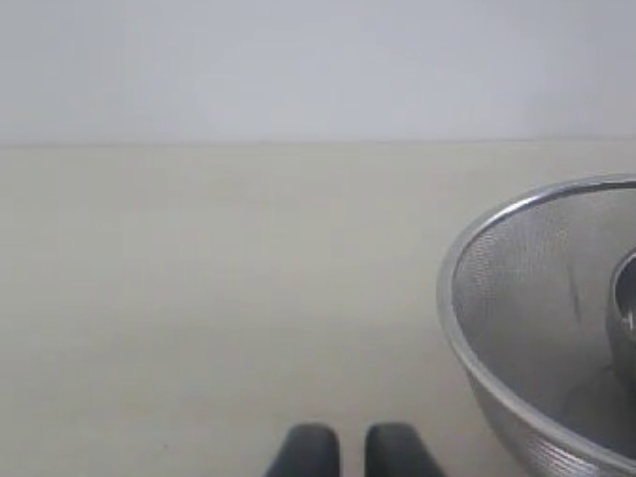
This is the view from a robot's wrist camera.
1. For this image, is the camera closer to pixel (621,48) or not, when compared with pixel (33,349)?
no
2. How far apart, point to point, are pixel (621,48) and pixel (431,25)? Round it. Answer in a sentence.
Pixel (621,48) and pixel (431,25) are 13 cm apart.
3. Let me know the depth of pixel (293,142). Round it. Answer in a sentence.
The camera sees pixel (293,142) at a depth of 68 cm.
